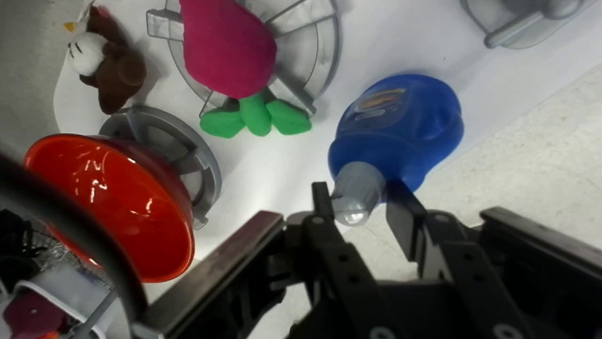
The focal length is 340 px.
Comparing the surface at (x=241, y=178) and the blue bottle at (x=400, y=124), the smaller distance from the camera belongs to the blue bottle at (x=400, y=124).
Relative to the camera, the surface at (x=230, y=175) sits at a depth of 34.8 centimeters.
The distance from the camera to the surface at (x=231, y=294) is 9.0 centimeters.
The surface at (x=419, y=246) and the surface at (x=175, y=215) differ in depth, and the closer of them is the surface at (x=419, y=246).
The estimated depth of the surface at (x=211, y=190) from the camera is 35.0 centimeters.
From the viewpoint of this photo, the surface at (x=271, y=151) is 32.1 centimeters away.
